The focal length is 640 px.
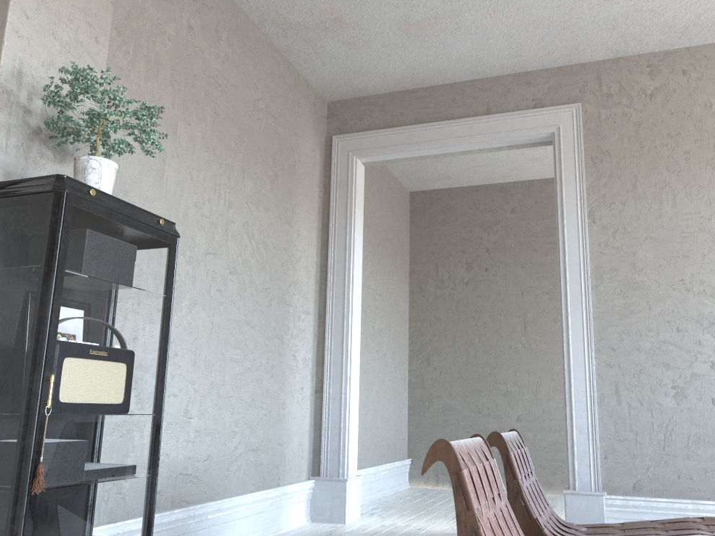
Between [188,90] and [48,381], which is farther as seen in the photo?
[188,90]

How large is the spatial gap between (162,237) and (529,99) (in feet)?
10.8

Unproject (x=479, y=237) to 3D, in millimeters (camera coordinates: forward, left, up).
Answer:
(7087, -1354, 338)

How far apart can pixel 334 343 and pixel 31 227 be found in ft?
10.2

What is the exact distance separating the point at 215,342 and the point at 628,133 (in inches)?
122

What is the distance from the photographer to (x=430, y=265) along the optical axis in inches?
285

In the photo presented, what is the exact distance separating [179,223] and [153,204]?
0.22 m

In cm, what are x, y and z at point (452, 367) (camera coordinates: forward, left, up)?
(689, -103, -107)

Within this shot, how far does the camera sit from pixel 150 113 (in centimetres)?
246

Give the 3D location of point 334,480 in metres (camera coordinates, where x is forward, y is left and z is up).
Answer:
(4.60, 0.16, -1.52)

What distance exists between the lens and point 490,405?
262 inches

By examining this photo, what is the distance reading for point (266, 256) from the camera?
4.29 metres

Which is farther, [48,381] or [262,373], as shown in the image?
[262,373]

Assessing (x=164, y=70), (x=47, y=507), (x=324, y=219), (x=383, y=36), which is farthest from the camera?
(x=324, y=219)

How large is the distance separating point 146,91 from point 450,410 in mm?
4737

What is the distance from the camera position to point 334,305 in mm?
4941

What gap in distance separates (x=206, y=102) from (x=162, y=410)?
2.07 metres

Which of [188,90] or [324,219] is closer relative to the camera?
[188,90]

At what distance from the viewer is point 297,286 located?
15.4ft

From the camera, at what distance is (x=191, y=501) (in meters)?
3.42

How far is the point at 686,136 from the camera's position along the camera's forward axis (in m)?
4.27

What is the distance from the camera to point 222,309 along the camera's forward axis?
12.4ft

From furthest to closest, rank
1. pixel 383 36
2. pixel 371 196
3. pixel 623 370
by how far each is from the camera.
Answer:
pixel 371 196
pixel 383 36
pixel 623 370
